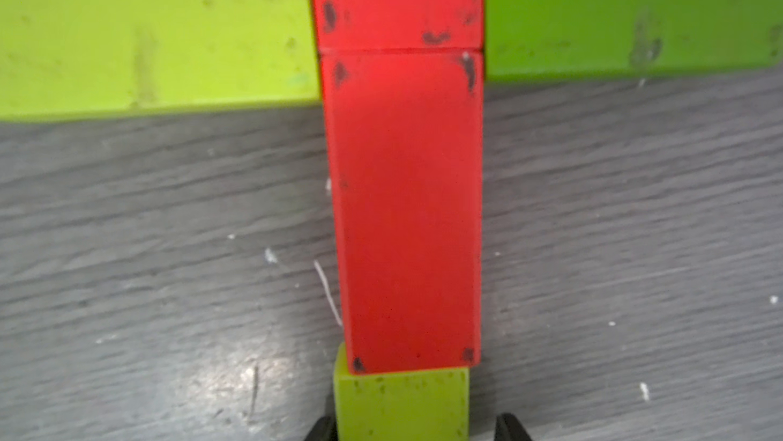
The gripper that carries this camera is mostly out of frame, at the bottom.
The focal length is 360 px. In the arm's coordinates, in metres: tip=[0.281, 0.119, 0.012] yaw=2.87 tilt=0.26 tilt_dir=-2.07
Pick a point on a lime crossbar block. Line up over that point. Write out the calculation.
Lime crossbar block: at (401, 414)
Spot straight below the gripper: (425, 432)
Error right in the image ≈ -0.006 m
Error up in the image ≈ 0.016 m
Image right, in the arm's axes = (cos(yaw), sin(yaw)) = (cos(2.87), sin(2.87)) = (-0.963, 0.268)
Image up, in the arm's axes = (-sin(yaw), cos(yaw)) = (-0.268, -0.963)
Move = error right × image right + error up × image up = -0.006 × (-0.963, 0.268) + 0.016 × (-0.268, -0.963) = (0.001, -0.017) m
New position = tip + move = (0.281, 0.119) + (0.001, -0.017) = (0.282, 0.102) m
Distance to move = √(0.001² + (-0.017)²) = 0.017 m
Lined up before the move (within 0.02 m)? 0.017 < 0.02, so yes
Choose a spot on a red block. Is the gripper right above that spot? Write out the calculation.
Red block: at (401, 101)
Spot straight below the gripper: (425, 432)
Error right in the image ≈ -0.007 m
Error up in the image ≈ 0.076 m
Image right, in the arm's axes = (cos(yaw), sin(yaw)) = (cos(2.87), sin(2.87)) = (-0.963, 0.268)
Image up, in the arm's axes = (-sin(yaw), cos(yaw)) = (-0.268, -0.963)
Move = error right × image right + error up × image up = -0.007 × (-0.963, 0.268) + 0.076 × (-0.268, -0.963) = (-0.014, -0.075) m
New position = tip + move = (0.281, 0.119) + (-0.014, -0.075) = (0.267, 0.044) m
Distance to move = √((-0.014)² + (-0.075)²) = 0.076 m
Lined up (within 0.02 m)? 0.076 ≥ 0.02, so no
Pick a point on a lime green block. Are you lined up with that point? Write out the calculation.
Lime green block: at (101, 7)
Spot straight below the gripper: (425, 432)
Error right in the image ≈ -0.056 m
Error up in the image ≈ 0.089 m
Image right, in the arm's axes = (cos(yaw), sin(yaw)) = (cos(2.87), sin(2.87)) = (-0.963, 0.268)
Image up, in the arm's axes = (-sin(yaw), cos(yaw)) = (-0.268, -0.963)
Move = error right × image right + error up × image up = -0.056 × (-0.963, 0.268) + 0.089 × (-0.268, -0.963) = (0.030, -0.101) m
New position = tip + move = (0.281, 0.119) + (0.030, -0.101) = (0.311, 0.018) m
Distance to move = √(0.030² + (-0.101)²) = 0.105 m
Lined up (within 0.02 m)? 0.105 ≥ 0.02, so no
